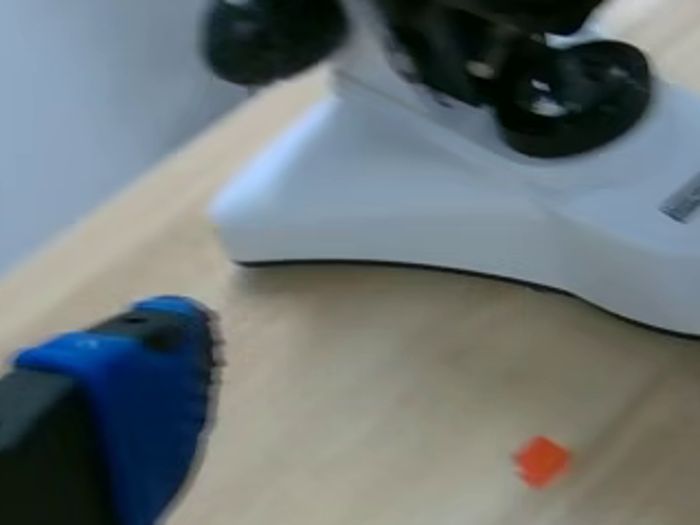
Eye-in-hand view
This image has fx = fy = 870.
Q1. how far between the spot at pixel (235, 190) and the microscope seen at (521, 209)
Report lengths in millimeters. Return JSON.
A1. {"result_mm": 172}

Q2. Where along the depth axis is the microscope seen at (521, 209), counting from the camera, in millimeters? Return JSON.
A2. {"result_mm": 350}

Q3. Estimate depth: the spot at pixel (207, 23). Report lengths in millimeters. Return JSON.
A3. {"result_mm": 393}

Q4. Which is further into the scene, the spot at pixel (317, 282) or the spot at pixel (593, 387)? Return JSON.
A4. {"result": "spot at pixel (317, 282)"}

